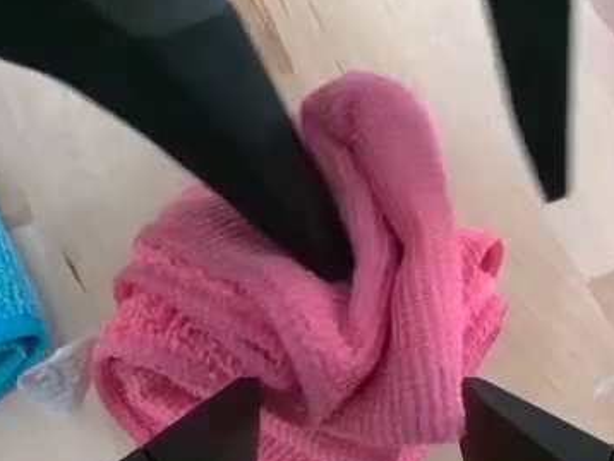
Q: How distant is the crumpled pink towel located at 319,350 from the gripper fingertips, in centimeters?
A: around 2.1 centimeters
